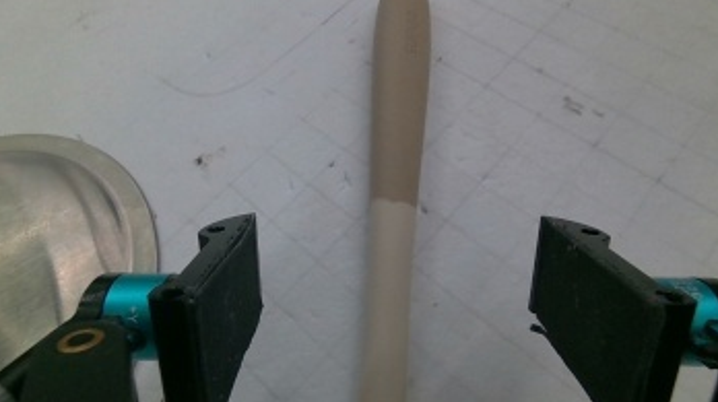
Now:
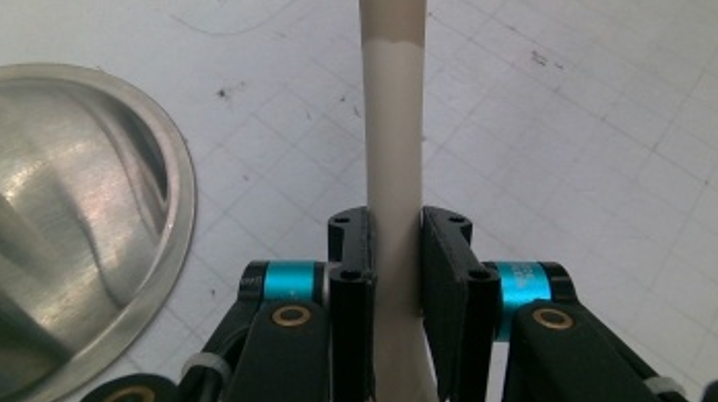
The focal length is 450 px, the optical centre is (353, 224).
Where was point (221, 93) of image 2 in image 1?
[199, 161]
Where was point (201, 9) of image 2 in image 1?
[188, 68]
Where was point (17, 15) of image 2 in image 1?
[11, 85]
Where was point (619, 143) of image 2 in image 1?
[682, 211]
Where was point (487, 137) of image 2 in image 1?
[505, 206]
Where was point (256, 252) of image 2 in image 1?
hidden
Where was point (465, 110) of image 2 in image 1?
[477, 173]
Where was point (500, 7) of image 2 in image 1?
[524, 46]
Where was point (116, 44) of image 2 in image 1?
[99, 110]
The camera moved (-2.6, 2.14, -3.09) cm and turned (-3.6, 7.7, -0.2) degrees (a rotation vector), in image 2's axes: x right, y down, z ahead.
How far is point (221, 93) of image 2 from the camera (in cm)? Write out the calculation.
In image 1: (199, 161)
Lens distortion: small
With the camera's turn undone = (199, 161) rotated by (3.6, -7.7, 0.2) degrees = (126, 127)
Disparity in x = 126 - 221 = -95 px
Pixels from centre = 126 - 353 = -227 px
Depth = (focal length * move right - pixels from centre * move ahead) / disparity = (450 * (-2.6) - (-227) * (-3.09)) / (-95) = (-1170 - 701.43) / (-95) = -1871.43 / (-95) = 19.7 cm
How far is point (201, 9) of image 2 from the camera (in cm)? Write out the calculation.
In image 1: (188, 68)
Lens distortion: small
With the camera's turn undone = (188, 68) rotated by (3.6, -7.7, 0.2) degrees = (111, 24)
Disparity in x = 111 - 201 = -90 px
Pixels from centre = 111 - 353 = -242 px
Depth = (focal length * move right - pixels from centre * move ahead) / disparity = (450 * (-2.6) - (-242) * (-3.09)) / (-90) = (-1170 - 747.78) / (-90) = -1917.78 / (-90) = 21.3 cm
